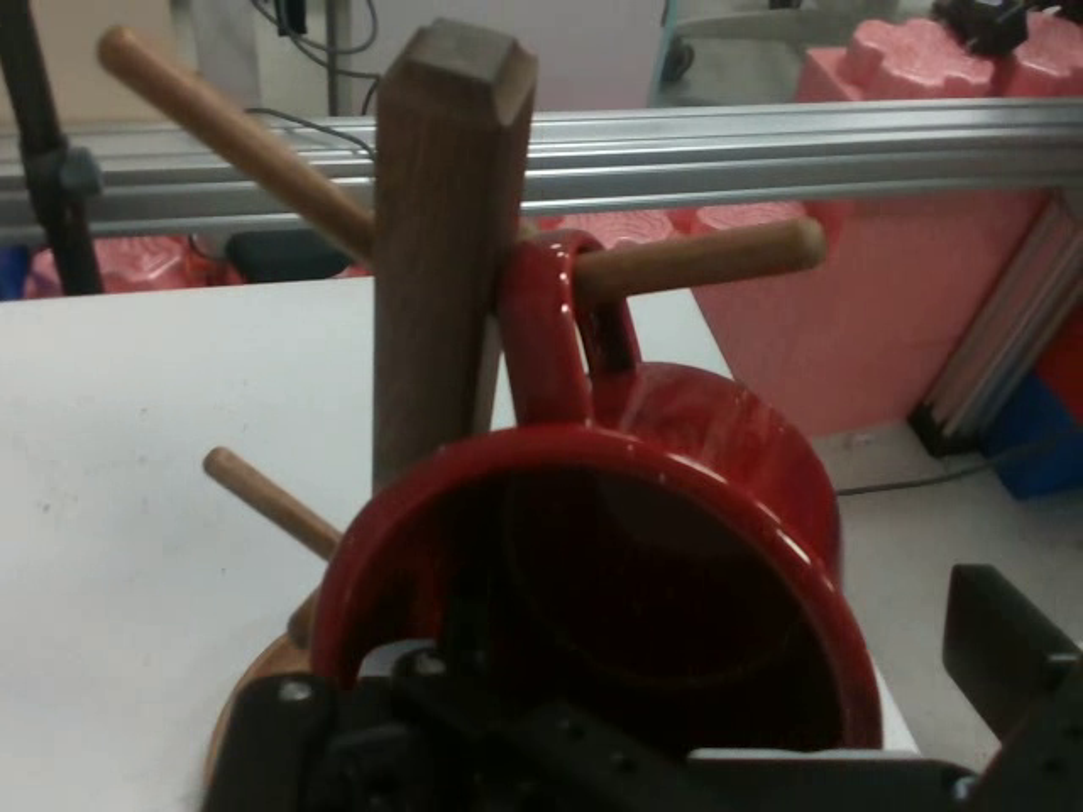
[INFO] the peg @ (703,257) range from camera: 17.8cm
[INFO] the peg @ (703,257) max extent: 4.4cm
